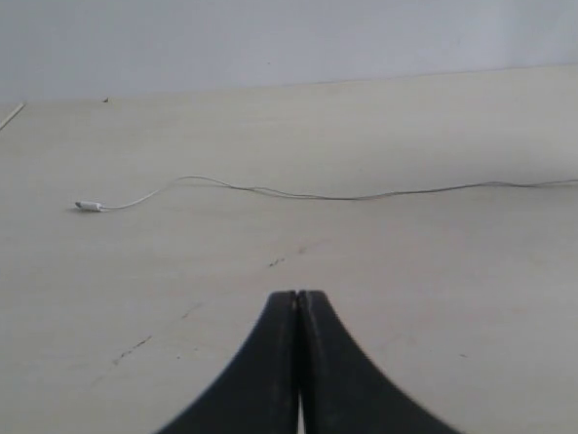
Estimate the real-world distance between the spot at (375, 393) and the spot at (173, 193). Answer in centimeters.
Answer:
around 41.6 centimeters
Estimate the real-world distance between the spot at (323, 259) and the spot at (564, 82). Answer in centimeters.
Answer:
around 43.9 centimeters
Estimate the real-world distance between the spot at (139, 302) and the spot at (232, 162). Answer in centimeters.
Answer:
around 19.8 centimeters
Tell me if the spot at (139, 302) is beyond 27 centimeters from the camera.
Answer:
yes
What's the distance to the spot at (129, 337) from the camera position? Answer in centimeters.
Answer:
around 33.4 centimeters
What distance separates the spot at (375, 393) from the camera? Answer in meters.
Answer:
around 0.074 meters
